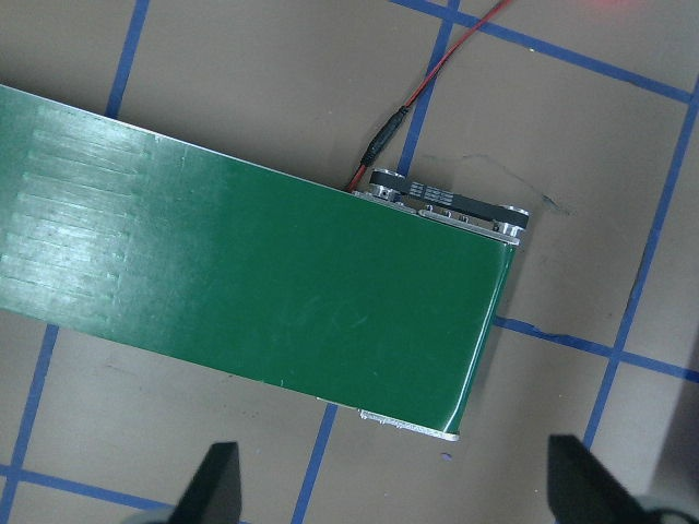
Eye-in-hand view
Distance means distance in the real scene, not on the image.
the point at (399, 209) ↔ the point at (411, 311) distance = 7.7 cm.
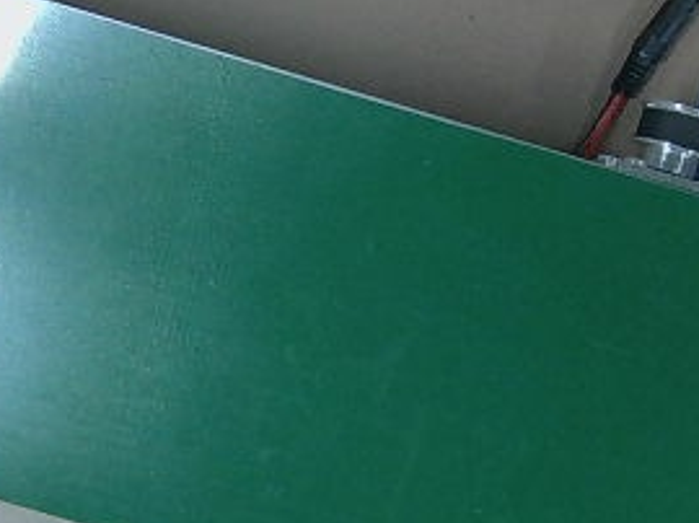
the point at (3, 350) ↔ the point at (371, 464) distance = 11.9 cm.
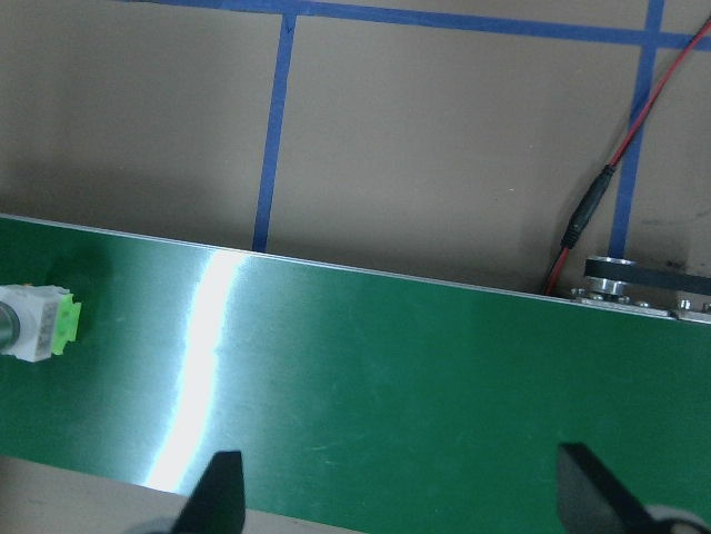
the point at (207, 334) ↔ the point at (23, 62) distance = 26.6 cm.
